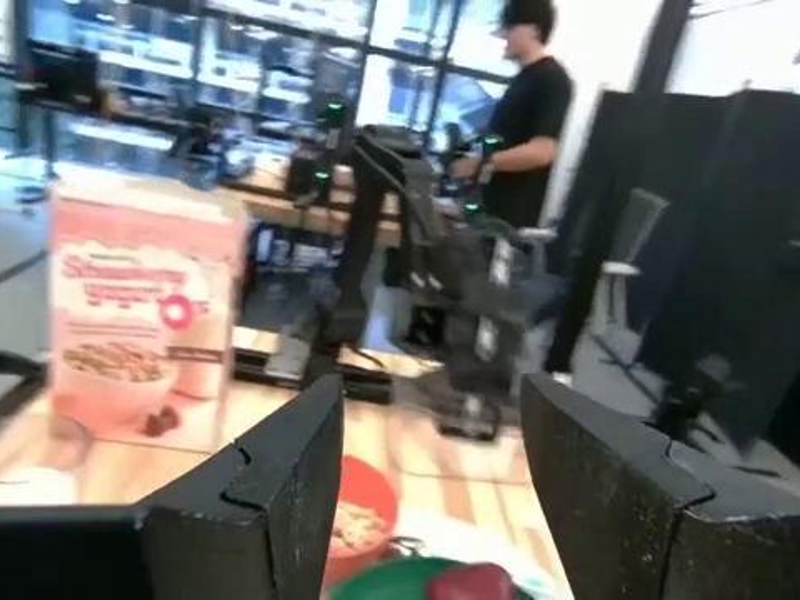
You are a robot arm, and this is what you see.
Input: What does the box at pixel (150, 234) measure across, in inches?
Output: ~8.0 inches.
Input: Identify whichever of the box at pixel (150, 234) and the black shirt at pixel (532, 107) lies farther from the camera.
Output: The black shirt.
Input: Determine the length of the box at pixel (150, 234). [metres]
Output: ~0.319 metres.
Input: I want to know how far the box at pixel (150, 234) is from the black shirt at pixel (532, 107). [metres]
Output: ~2.089 metres.
